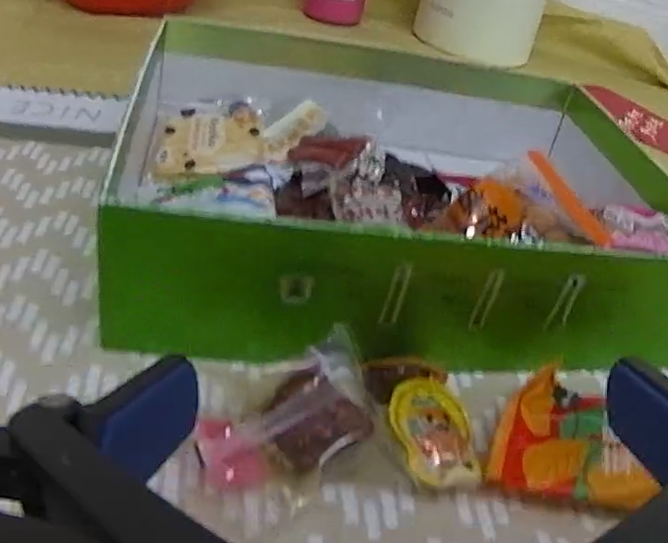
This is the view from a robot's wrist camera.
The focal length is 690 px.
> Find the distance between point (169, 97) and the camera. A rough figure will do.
16 inches
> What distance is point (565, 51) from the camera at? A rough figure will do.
30 inches
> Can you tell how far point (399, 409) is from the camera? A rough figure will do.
10 inches
